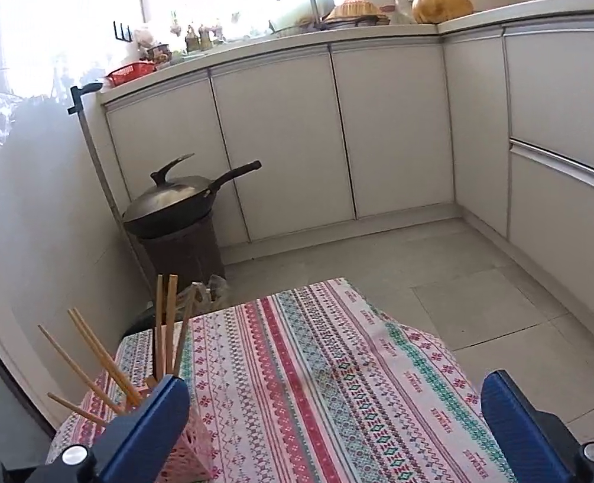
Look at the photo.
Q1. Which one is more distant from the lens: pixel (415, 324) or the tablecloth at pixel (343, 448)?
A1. Pixel (415, 324), it's more distant.

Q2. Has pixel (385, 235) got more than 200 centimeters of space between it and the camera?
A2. No

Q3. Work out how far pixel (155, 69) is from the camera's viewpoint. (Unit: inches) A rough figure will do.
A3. Looks like 52 inches.

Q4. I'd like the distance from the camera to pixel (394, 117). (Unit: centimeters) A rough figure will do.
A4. The depth is 118 centimeters.

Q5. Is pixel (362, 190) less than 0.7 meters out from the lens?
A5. No

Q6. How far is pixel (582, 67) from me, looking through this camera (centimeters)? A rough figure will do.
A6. Somewhere near 49 centimeters.

